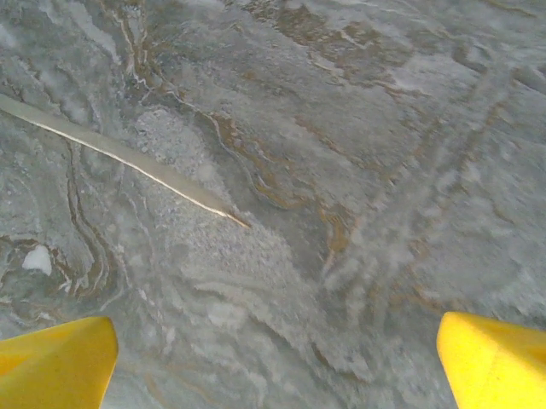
**If you measured straight from point column 64, row 140 to point column 505, row 344 with a ruler, what would you get? No need to be exact. Reply in plain English.**
The 3D distance between point column 64, row 140 and point column 505, row 344 comes to 27cm.

**camera to point column 49, row 115 distance pls
No need to be exact. Reply in plain English.**
The picture puts point column 49, row 115 at a depth of 24cm.

**i need the depth for point column 30, row 152
No need to be exact. Reply in plain English.**
Seen from the camera, point column 30, row 152 lies at a depth of 24cm.

**Can you tell how far point column 64, row 140 is from the camera? No need to be exact. Reply in plain English.**
The camera depth at point column 64, row 140 is 24cm.

